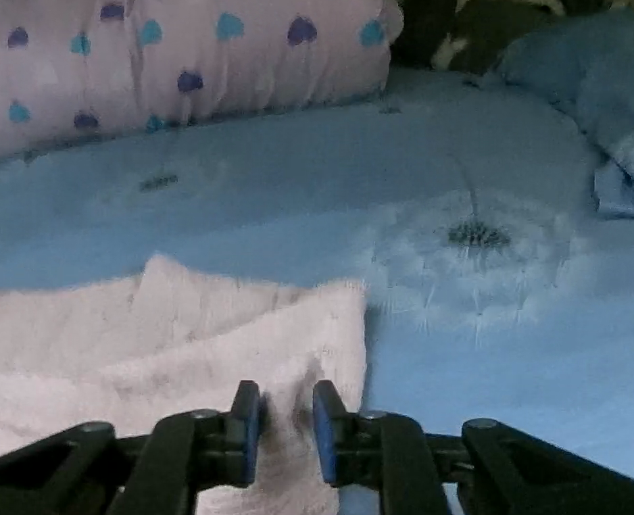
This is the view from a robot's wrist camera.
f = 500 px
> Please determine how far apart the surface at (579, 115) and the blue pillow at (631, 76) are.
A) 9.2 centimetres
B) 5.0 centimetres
A) 9.2 centimetres
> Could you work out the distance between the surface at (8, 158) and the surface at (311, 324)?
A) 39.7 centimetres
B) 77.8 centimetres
B) 77.8 centimetres
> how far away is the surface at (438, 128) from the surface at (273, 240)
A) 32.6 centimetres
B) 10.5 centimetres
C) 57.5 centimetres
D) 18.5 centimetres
A) 32.6 centimetres
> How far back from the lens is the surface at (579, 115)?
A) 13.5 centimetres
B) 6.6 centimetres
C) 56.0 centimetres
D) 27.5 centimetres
C) 56.0 centimetres
